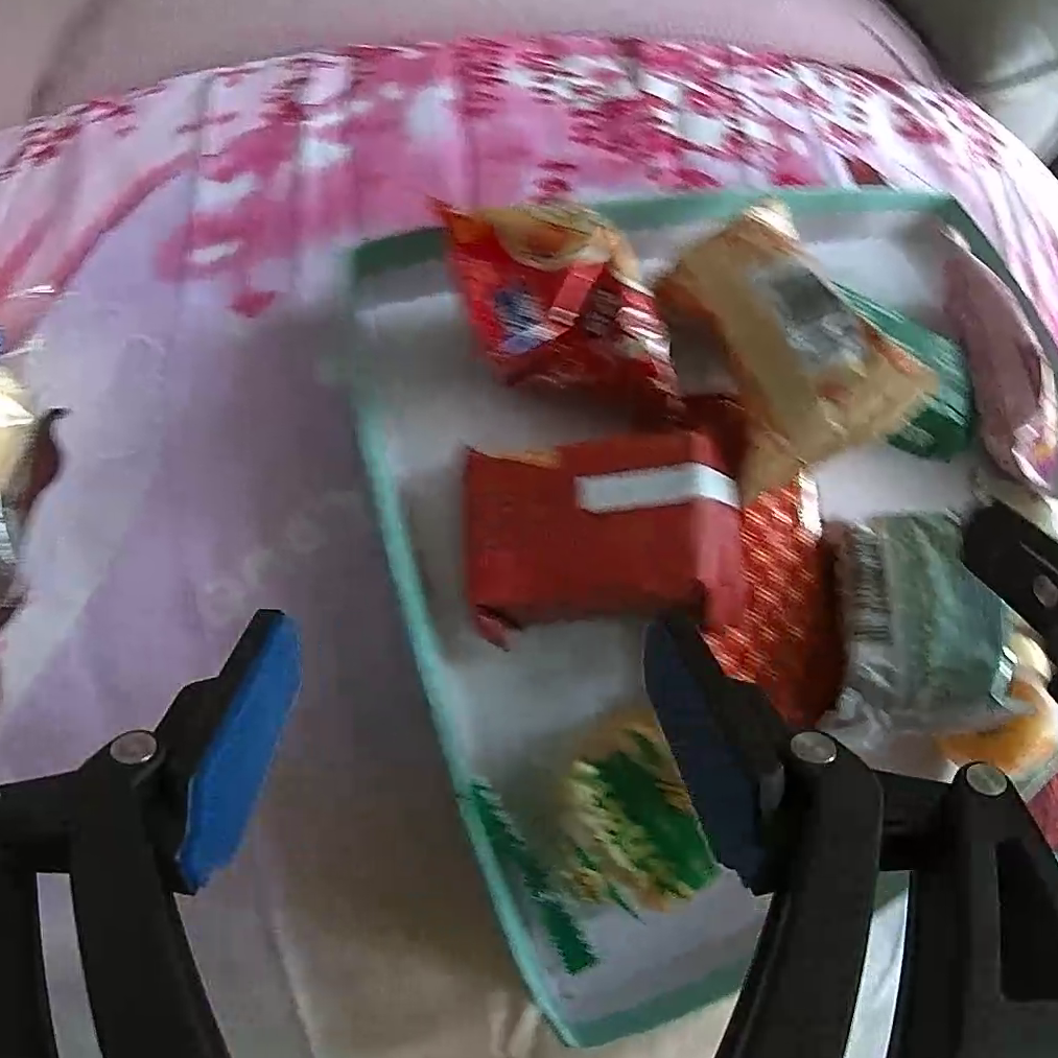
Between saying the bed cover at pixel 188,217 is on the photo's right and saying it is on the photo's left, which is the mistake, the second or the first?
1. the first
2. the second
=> 1.
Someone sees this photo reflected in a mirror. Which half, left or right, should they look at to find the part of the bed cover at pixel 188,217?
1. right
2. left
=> 1.
